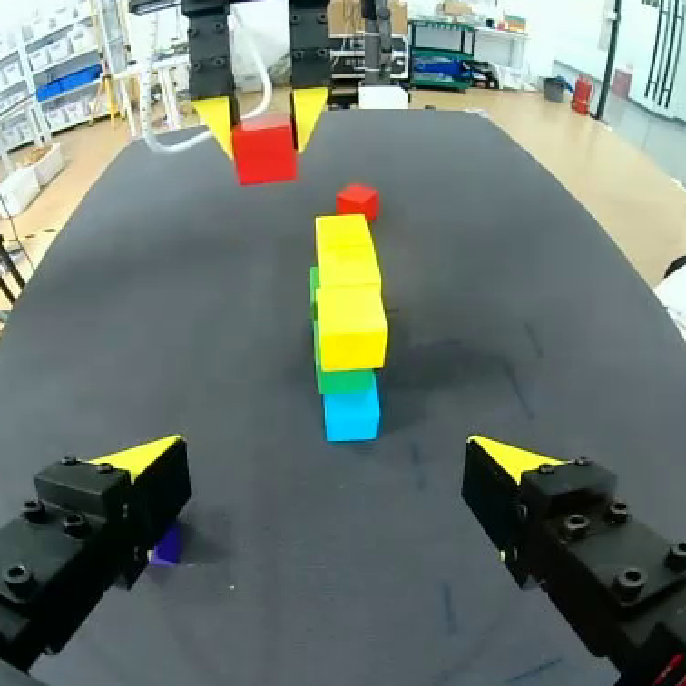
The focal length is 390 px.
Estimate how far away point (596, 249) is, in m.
0.345
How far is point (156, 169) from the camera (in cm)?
49.3
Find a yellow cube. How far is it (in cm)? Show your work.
Location: (351, 313)
Opposite edges: (350, 287), (355, 369)
Size in the image = sqrt((355 - 350)**2 + (369 - 287)**2) = 82 px
Physical size ~ 3.9 cm
Depth = focal length * physical size / size in the image = 390 * 3.9 / 82 = 18.5 cm
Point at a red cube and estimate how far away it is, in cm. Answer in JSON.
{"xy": [262, 140], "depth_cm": 18.0}
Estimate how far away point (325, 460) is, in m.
0.212
